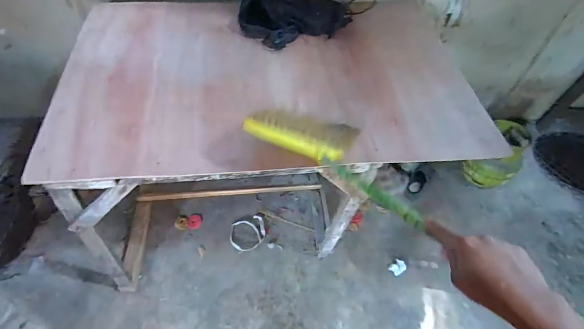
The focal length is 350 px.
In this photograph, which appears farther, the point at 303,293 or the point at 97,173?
the point at 303,293

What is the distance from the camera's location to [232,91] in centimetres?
102.7

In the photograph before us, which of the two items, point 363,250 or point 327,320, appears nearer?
point 327,320

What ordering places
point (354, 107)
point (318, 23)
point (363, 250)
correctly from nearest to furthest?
point (354, 107) < point (318, 23) < point (363, 250)

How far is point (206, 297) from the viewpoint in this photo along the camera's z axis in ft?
4.649

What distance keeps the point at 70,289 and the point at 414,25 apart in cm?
168.0

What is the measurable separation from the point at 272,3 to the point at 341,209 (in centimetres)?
75.3

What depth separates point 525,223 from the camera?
1.823m

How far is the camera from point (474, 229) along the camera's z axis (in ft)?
5.469

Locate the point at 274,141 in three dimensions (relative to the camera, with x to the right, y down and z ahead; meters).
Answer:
(-0.040, -0.050, 0.758)

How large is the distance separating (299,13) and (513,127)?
139.6 centimetres

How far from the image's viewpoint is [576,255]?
5.590ft

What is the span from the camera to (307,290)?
1.466 metres

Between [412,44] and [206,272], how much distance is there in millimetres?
1210

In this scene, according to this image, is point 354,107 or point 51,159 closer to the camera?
point 51,159

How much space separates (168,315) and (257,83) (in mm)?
965

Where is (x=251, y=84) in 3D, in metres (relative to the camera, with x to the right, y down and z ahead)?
(-0.125, -0.245, 1.051)

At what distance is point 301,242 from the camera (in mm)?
1612

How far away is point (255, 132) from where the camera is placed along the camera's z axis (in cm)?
76.1

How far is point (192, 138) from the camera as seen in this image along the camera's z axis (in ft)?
3.028

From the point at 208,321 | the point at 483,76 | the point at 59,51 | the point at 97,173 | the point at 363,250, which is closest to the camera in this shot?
the point at 97,173

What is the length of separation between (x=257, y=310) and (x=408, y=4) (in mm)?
1387

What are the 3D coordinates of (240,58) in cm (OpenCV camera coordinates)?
(-17.1, -34.8, 112.1)
